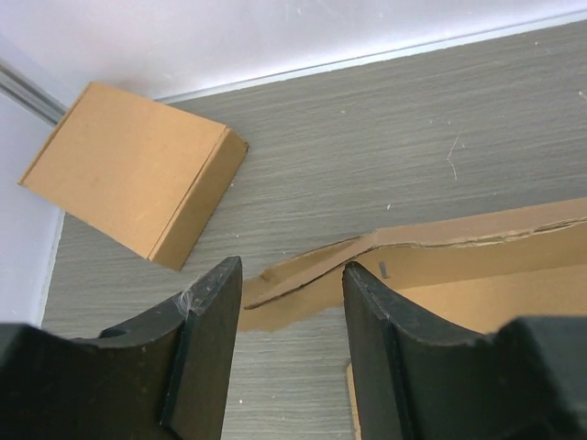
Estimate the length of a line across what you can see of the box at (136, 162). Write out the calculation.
True size ≈ 17.8 cm
Endpoints: (97, 229), (170, 107)
Size in pixels = sqrt((170 - 97)^2 + (229 - 107)^2) = 142 px
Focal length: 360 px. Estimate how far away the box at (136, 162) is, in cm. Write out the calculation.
Distance = focal length * true size / size in pixels = 360 * 17.8 / 142 = 45.1 cm
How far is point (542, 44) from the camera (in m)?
0.427
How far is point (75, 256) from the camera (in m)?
0.502
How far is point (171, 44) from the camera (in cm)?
48.7
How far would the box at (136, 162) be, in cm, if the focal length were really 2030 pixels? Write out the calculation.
Distance = focal length * true size / size in pixels = 2030 * 17.8 / 142 = 254.5 cm
